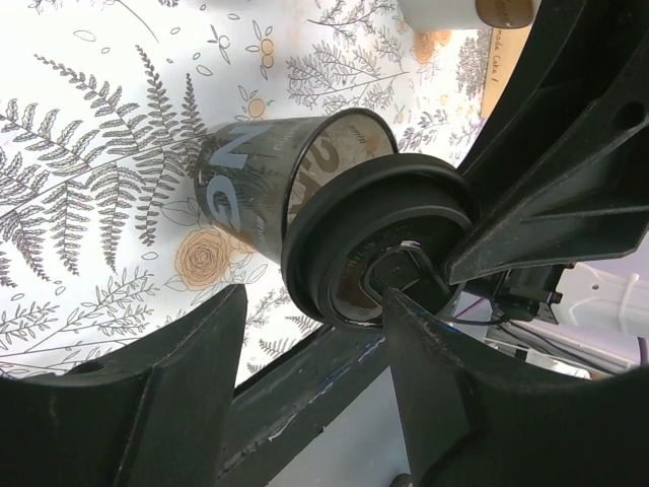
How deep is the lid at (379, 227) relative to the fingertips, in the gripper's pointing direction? Approximately 1.4 cm.
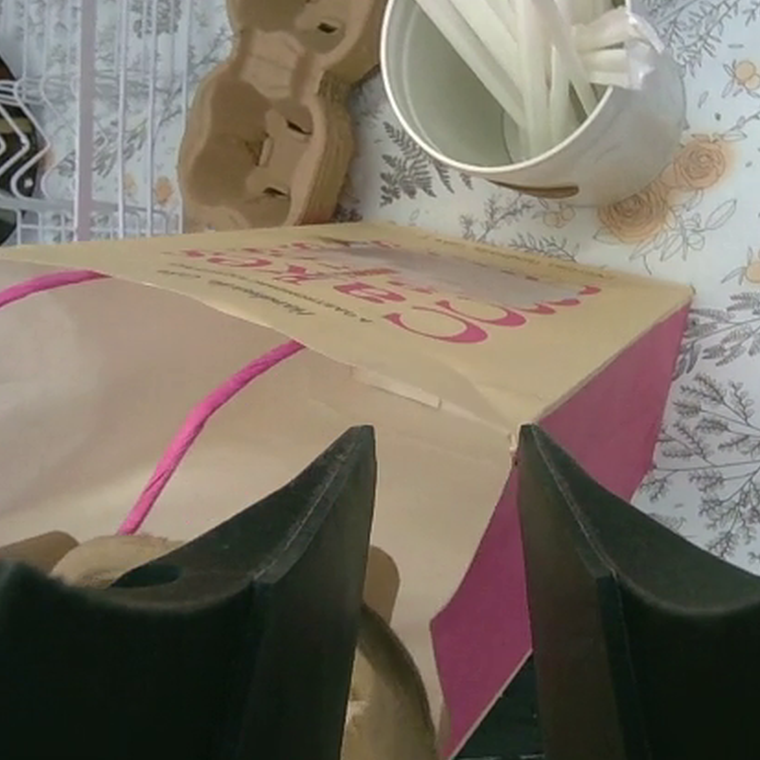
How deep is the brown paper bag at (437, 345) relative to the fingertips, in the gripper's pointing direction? Approximately 5.6 cm.
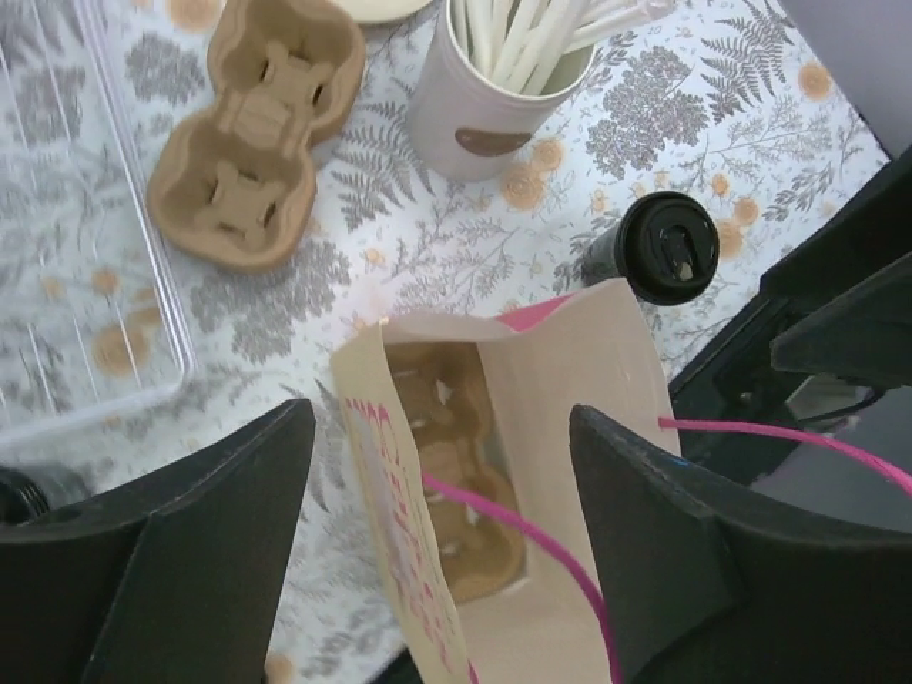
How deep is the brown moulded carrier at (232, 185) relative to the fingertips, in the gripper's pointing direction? Approximately 29.0 cm.
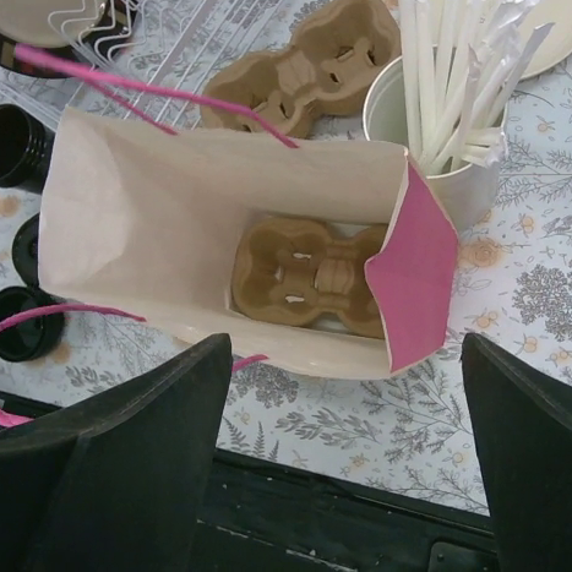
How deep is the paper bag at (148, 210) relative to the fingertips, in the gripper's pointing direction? Approximately 17.6 cm.
